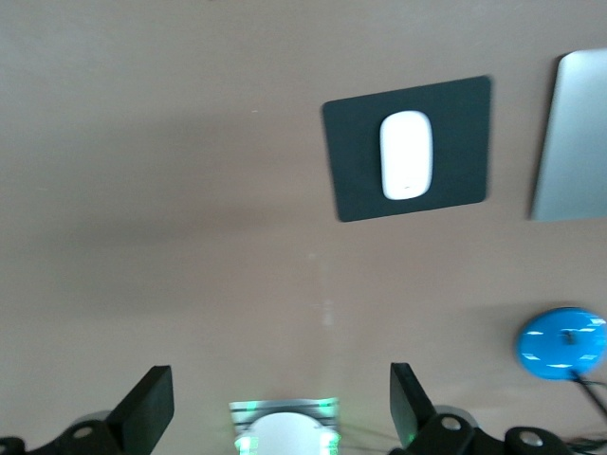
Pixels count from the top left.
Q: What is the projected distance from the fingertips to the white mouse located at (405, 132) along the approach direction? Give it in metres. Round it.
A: 0.30 metres
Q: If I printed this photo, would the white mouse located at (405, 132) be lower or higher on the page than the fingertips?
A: higher
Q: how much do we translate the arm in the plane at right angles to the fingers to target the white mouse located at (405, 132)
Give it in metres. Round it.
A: 0.13 metres right and 0.16 metres up
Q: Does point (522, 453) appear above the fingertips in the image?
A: no
